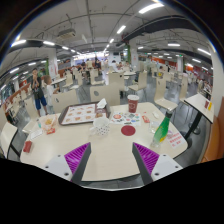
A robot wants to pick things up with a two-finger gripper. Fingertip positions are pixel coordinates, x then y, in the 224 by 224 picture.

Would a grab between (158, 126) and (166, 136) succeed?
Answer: No

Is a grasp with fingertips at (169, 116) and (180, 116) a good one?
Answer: No

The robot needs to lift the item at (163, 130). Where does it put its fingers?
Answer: [[162, 118], [172, 120]]

